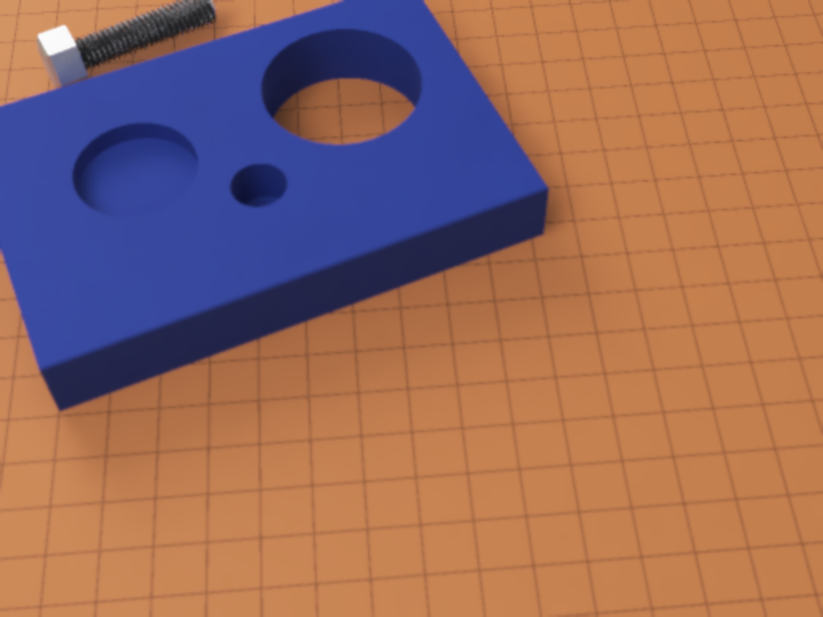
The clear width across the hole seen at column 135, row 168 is 0.031 m.
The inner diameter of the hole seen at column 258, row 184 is 0.014 m.
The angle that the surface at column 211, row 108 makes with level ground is 0 deg.
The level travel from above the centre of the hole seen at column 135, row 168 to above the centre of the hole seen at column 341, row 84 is 0.058 m.
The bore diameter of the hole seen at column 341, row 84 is 0.042 m.
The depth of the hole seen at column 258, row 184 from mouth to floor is 0.013 m.
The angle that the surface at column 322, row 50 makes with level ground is 90 deg.
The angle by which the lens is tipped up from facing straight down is 35 deg.
